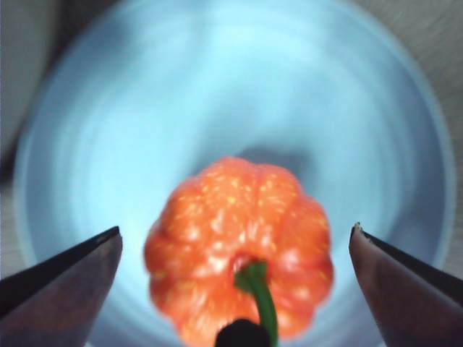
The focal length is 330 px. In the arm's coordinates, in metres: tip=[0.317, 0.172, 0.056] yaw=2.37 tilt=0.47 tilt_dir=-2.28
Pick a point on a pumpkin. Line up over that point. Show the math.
Pumpkin: at (238, 246)
Where the gripper would land: (236, 235)
Error right in the image: about 0.001 m
Error up in the image: about -0.002 m
Image right, in the arm's axes = (cos(yaw), sin(yaw)) = (cos(2.37), sin(2.37)) = (-0.717, 0.697)
Image up, in the arm's axes = (-sin(yaw), cos(yaw)) = (-0.697, -0.717)
Move = error right * image right + error up * image up = 0.001 * (-0.717, 0.697) + (-0.002) * (-0.697, -0.717) = (0.001, 0.002) m
Goal = tip + move = (0.317, 0.172) + (0.001, 0.002) = (0.318, 0.174) m
Length of the move = sqrt(0.001^2 + 0.002^2) = 0.002 m
Lined up to begin with (within 0.02 m)? 0.002 < 0.02, so yes
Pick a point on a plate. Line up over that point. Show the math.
Plate: at (218, 93)
Where the gripper would land: (236, 235)
Error right in the image: about -0.013 m
Error up in the image: about 0.072 m
Image right, in the arm's axes = (cos(yaw), sin(yaw)) = (cos(2.37), sin(2.37)) = (-0.717, 0.697)
Image up, in the arm's axes = (-sin(yaw), cos(yaw)) = (-0.697, -0.717)
Move = error right * image right + error up * image up = -0.013 * (-0.717, 0.697) + 0.072 * (-0.697, -0.717) = (-0.041, -0.061) m
Goal = tip + move = (0.317, 0.172) + (-0.041, -0.061) = (0.276, 0.111) m
Length of the move = sqrt((-0.041)^2 + (-0.061)^2) = 0.073 m
Lined up to begin with (within 0.02 m)? 0.073 >= 0.02, so no
